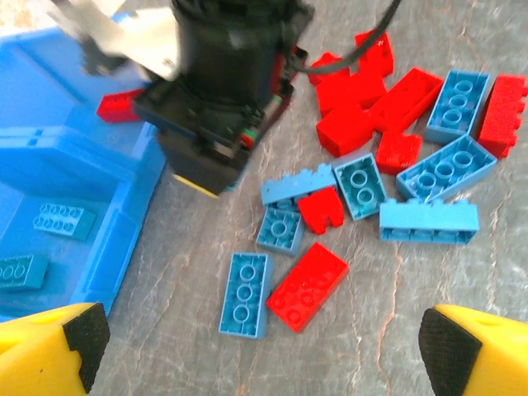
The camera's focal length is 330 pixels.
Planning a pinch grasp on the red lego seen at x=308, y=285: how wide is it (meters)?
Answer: about 0.033 m
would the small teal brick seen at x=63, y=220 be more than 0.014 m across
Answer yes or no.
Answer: yes
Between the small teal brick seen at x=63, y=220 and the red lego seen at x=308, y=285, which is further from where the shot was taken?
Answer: the small teal brick
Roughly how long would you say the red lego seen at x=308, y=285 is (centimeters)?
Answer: about 6.3 cm
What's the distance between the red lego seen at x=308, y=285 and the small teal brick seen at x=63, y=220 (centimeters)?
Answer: about 28.0 cm
